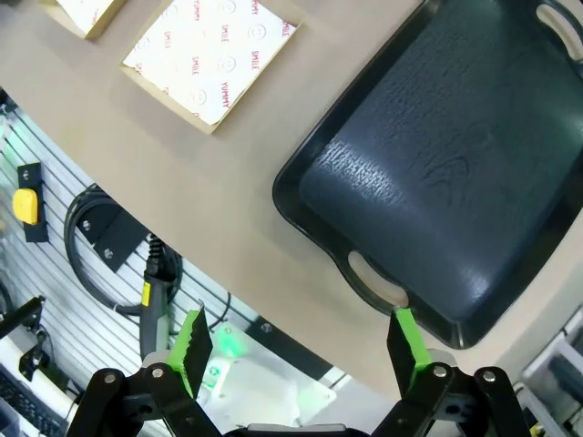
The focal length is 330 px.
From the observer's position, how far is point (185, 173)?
1.041 feet

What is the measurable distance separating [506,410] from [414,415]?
0.092ft

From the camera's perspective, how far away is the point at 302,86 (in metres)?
0.29

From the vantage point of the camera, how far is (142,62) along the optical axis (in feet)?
0.92

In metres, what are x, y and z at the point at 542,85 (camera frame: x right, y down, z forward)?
(0.279, -0.160, 0.276)

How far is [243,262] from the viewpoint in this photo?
334 millimetres

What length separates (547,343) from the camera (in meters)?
1.36

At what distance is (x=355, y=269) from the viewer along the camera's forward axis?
307 millimetres

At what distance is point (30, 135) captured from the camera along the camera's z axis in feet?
1.50

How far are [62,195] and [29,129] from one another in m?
0.15

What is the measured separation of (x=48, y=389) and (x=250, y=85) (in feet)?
2.46

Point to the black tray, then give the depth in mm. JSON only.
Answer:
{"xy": [455, 164], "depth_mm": 301}

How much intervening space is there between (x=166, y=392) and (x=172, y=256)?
426 mm

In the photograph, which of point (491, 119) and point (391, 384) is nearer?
point (491, 119)

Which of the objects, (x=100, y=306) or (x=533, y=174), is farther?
(x=100, y=306)

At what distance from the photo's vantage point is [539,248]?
30.4 centimetres

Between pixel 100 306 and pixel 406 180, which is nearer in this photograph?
pixel 406 180

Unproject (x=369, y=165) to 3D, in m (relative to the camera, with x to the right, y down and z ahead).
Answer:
(0.070, -0.058, 0.306)
